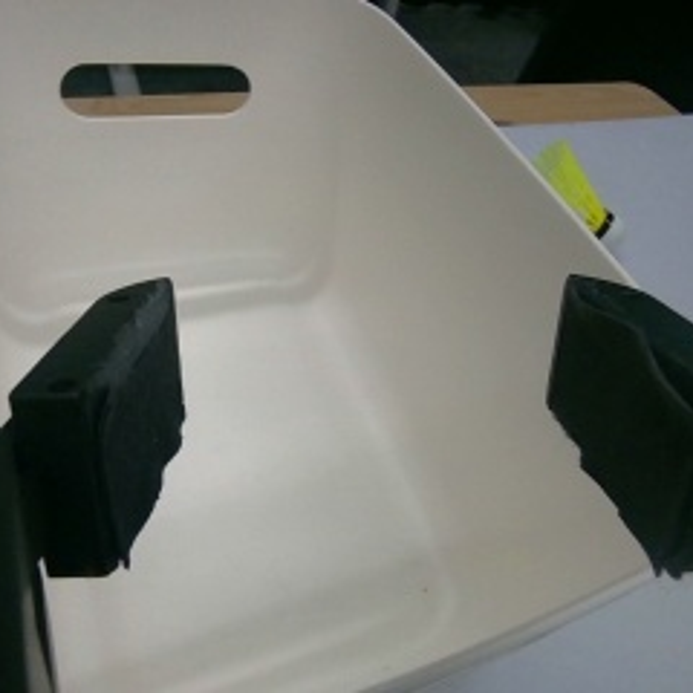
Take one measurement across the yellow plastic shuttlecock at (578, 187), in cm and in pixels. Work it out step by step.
Physical size ≈ 7.8 cm
Opposite edges: (546, 147), (618, 237)
Size in the image = √((618 − 546)² + (237 − 147)²) = 115 px
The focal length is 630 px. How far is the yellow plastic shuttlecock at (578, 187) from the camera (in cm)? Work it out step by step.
Distance = focal length × physical size / size in the image = 630 × 7.8 / 115 = 42.7 cm
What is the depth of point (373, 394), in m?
0.313
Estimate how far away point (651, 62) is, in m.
1.167
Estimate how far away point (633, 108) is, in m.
0.651
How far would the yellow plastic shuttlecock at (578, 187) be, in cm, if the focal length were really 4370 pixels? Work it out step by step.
Distance = focal length × physical size / size in the image = 4370 × 7.8 / 115 = 296.4 cm
